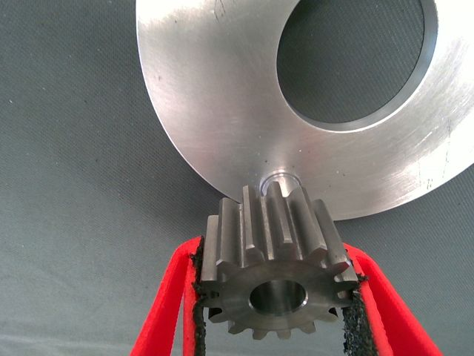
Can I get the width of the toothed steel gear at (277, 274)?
My estimate is 37 mm.

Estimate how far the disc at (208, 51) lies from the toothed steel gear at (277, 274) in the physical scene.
Around 69 mm.

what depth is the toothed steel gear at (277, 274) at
About 73 mm.

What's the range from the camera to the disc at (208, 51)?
90 mm, roughly.

